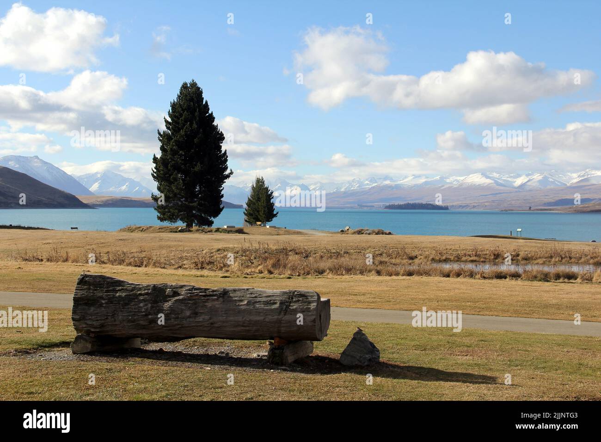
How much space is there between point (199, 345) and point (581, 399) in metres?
7.81

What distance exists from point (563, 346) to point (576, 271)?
22741mm

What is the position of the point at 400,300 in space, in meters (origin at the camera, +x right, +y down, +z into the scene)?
(3.84, 3.04, 19.86)

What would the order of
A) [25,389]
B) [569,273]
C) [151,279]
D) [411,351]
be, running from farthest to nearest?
[569,273]
[151,279]
[411,351]
[25,389]

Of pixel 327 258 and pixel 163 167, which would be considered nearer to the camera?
pixel 327 258

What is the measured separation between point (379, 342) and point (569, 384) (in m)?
4.60

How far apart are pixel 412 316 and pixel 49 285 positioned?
15103mm

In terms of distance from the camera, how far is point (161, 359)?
10438 millimetres

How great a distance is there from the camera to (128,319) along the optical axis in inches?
400

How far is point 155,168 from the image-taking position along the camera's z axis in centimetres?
5803

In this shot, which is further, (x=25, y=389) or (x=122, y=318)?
(x=122, y=318)

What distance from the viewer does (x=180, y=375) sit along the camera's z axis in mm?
8609

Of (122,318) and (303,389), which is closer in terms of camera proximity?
(303,389)

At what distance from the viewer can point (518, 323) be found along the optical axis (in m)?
15.6

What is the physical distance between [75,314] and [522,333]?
11054 mm

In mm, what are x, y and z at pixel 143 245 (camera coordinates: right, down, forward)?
(-11776, 1816, 38719)

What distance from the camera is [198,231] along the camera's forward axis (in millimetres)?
55312

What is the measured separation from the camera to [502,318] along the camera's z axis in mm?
16297

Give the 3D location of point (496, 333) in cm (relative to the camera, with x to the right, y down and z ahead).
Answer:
(520, 297, 1373)

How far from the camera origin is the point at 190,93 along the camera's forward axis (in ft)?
187

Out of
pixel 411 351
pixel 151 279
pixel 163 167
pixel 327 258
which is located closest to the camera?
pixel 411 351

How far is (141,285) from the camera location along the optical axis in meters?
10.3

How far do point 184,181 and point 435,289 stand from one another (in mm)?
38358
